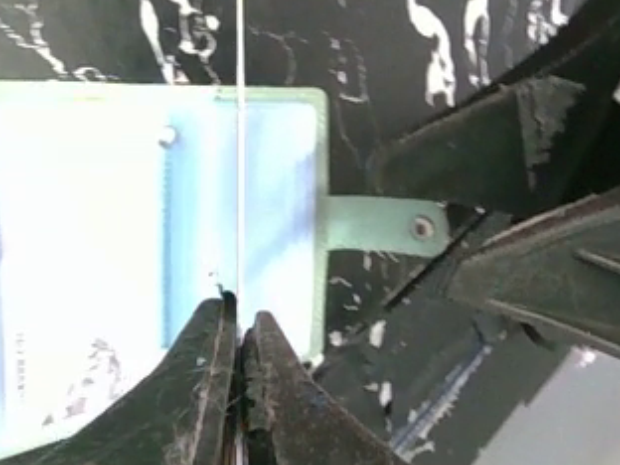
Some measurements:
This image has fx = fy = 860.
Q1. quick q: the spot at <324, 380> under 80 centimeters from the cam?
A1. Yes

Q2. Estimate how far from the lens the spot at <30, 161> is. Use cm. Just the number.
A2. 22.5

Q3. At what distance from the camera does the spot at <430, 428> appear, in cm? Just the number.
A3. 42.6

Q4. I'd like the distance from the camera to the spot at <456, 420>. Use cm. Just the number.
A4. 44.4

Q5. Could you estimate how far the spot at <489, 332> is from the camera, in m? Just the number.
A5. 0.461

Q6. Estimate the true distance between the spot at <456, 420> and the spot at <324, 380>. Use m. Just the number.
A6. 0.114

